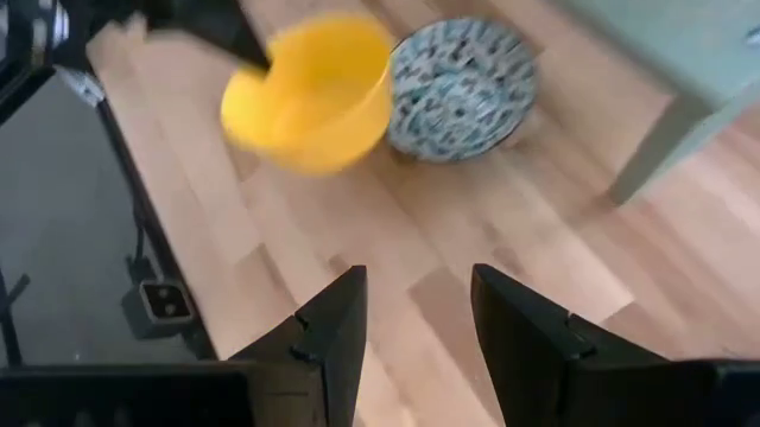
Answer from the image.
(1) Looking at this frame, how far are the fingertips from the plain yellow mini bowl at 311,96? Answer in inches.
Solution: 9.0 inches.
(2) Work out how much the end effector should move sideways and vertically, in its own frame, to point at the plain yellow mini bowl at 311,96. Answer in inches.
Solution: Left: 2.7 inches, up: 1.4 inches.
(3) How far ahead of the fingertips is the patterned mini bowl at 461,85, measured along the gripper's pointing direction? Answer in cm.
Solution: 25.1 centimetres.
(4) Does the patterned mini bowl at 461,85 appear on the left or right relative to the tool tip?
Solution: Right.
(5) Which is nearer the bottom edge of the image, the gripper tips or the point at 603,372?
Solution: The point at 603,372.
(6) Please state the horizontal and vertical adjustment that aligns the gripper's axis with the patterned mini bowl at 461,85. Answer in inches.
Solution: Right: 2.1 inches, up: 1.7 inches.
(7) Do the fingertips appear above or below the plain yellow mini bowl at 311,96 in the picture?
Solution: Below.
